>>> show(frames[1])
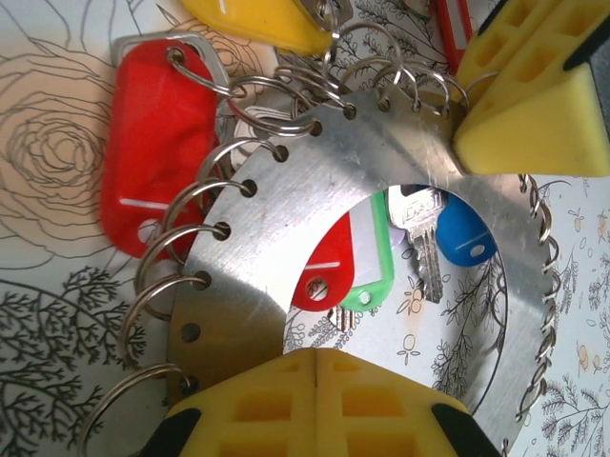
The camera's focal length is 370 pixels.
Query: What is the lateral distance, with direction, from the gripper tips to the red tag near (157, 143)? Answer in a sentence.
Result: Measured sideways from the fingers, the position of the red tag near (157, 143) is 35mm to the left.
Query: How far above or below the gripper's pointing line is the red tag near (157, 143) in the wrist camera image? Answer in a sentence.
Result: In the end effector frame, the vertical misalignment between the approach axis and the red tag near (157, 143) is 53mm up.
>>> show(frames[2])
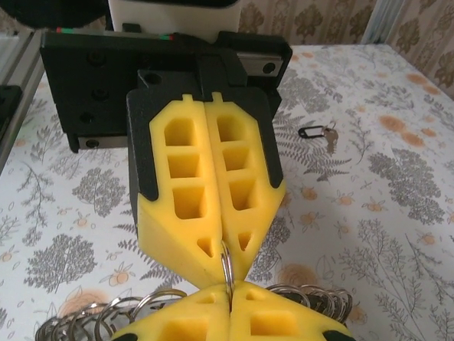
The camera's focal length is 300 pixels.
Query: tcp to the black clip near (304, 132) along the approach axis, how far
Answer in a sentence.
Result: Along the gripper's pointing direction, the black clip near (304, 132) lies ahead of the fingertips by 356mm.
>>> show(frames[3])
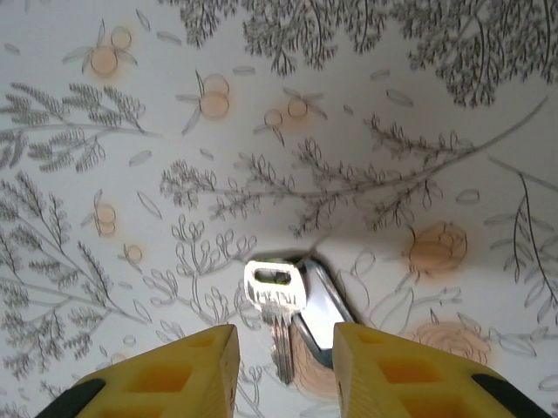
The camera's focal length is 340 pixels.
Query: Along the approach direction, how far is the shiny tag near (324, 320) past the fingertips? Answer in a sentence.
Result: The forward offset of the shiny tag near (324, 320) from the gripper's fingertips along the gripper's pointing direction is 28mm.
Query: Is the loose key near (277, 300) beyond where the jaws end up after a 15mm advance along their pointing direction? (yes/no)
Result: yes
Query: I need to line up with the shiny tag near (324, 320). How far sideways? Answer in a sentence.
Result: The sideways correction needed to align the end effector with the shiny tag near (324, 320) is 15mm to the right.
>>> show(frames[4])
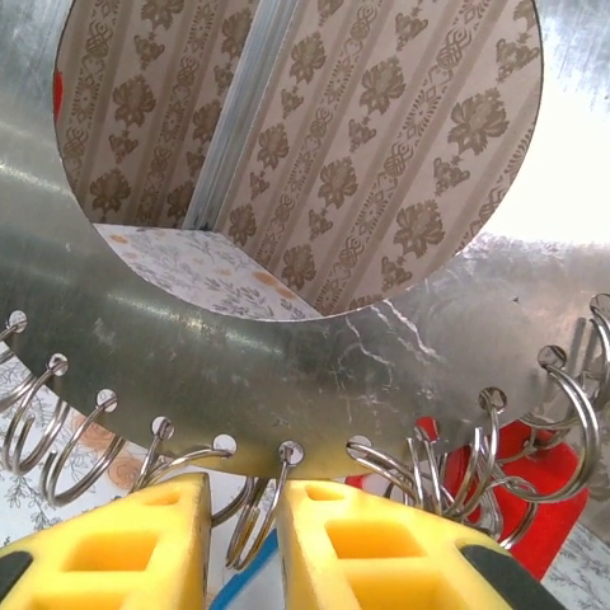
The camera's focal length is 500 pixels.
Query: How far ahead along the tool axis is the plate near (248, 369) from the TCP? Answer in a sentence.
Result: The fingertips would draw even with the plate near (248, 369) after a forward move of 8mm.
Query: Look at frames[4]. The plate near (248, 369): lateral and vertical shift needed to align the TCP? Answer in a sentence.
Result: The horizontal and vertical correction to target the plate near (248, 369) is 1mm to the right and 23mm up.
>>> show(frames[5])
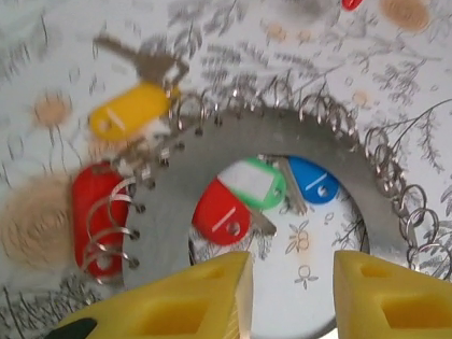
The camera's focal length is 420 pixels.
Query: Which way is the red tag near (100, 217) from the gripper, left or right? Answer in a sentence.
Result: From the hand's current position, the red tag near (100, 217) is to the left.
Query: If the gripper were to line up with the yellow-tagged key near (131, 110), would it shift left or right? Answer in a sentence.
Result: The yellow-tagged key near (131, 110) is positioned to the gripper's left.
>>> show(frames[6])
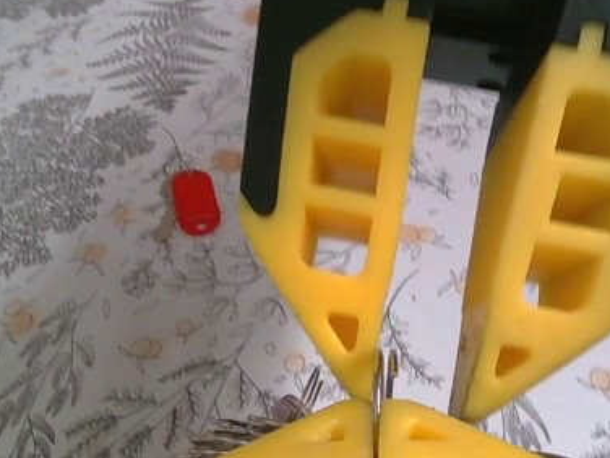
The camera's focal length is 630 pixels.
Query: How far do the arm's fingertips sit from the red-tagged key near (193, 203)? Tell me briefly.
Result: Distance from the fingertips to the red-tagged key near (193, 203): 264mm.
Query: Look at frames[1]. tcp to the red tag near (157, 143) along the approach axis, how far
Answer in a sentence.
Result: The approach-axis offset between the TCP and the red tag near (157, 143) is 11mm.
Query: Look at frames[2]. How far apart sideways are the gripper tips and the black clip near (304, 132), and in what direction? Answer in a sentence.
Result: The lateral shift required before the jaws line up with the black clip near (304, 132) is 117mm to the right.
